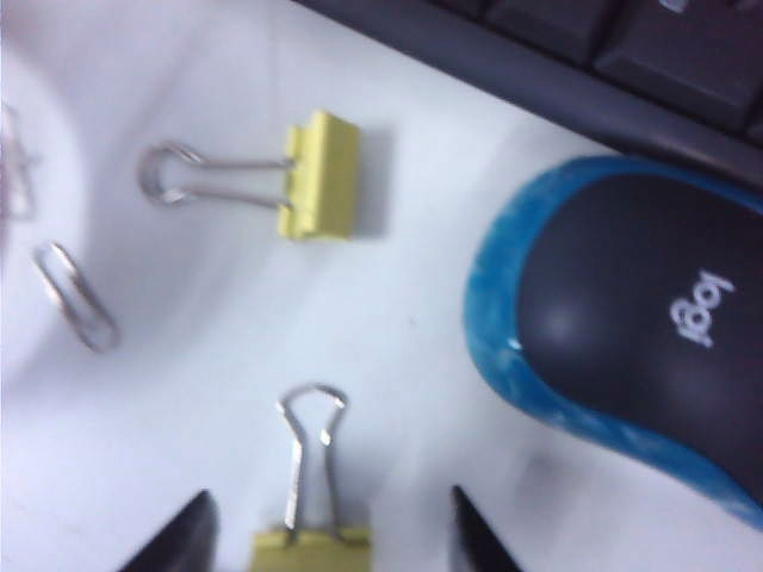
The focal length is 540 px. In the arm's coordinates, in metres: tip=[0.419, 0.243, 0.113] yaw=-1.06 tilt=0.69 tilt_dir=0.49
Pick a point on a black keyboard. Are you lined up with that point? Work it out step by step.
Black keyboard: at (572, 47)
Spot straight below the gripper: (346, 467)
Offset right in the image: about 0.043 m
Offset up in the image: about 0.086 m
Image right, in the arm's axes = (cos(yaw), sin(yaw)) = (cos(-1.06), sin(-1.06)) = (0.489, -0.872)
Image up, in the arm's axes = (-sin(yaw), cos(yaw)) = (0.872, 0.489)
Move = offset right * image right + offset up * image up = 0.043 * (0.489, -0.872) + 0.086 * (0.872, 0.489) = (0.096, 0.005) m
Target = tip + move = (0.419, 0.243) + (0.096, 0.005) = (0.515, 0.248) m
Distance to move = sqrt(0.096^2 + 0.005^2) = 0.096 m
Lined up (within 0.02 m)? 0.096 >= 0.02, so no
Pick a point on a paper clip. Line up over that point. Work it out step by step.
Paper clip: at (74, 296)
Spot straight below the gripper: (346, 467)
Offset right in the image: about -0.062 m
Offset up in the image: about 0.036 m
Image right, in the arm's axes = (cos(yaw), sin(yaw)) = (cos(-1.06), sin(-1.06)) = (0.489, -0.872)
Image up, in the arm's axes = (-sin(yaw), cos(yaw)) = (0.872, 0.489)
Move = offset right * image right + offset up * image up = -0.062 * (0.489, -0.872) + 0.036 * (0.872, 0.489) = (0.001, 0.072) m
Target = tip + move = (0.419, 0.243) + (0.001, 0.072) = (0.420, 0.315) m
Distance to move = sqrt(0.001^2 + 0.072^2) = 0.072 m
Lined up already (within 0.02 m)? 0.072 >= 0.02, so no
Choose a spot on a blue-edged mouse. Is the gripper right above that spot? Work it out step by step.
Blue-edged mouse: at (631, 322)
Spot straight below the gripper: (346, 467)
Offset right in the image: about 0.048 m
Offset up in the image: about 0.030 m
Image right, in the arm's axes = (cos(yaw), sin(yaw)) = (cos(-1.06), sin(-1.06)) = (0.489, -0.872)
Image up, in the arm's axes = (-sin(yaw), cos(yaw)) = (0.872, 0.489)
Move = offset right * image right + offset up * image up = 0.048 * (0.489, -0.872) + 0.030 * (0.872, 0.489) = (0.050, -0.027) m
Target = tip + move = (0.419, 0.243) + (0.050, -0.027) = (0.469, 0.216) m
Distance to move = sqrt(0.050^2 + (-0.027)^2) = 0.057 m
Lined up (within 0.02 m)? 0.057 >= 0.02, so no
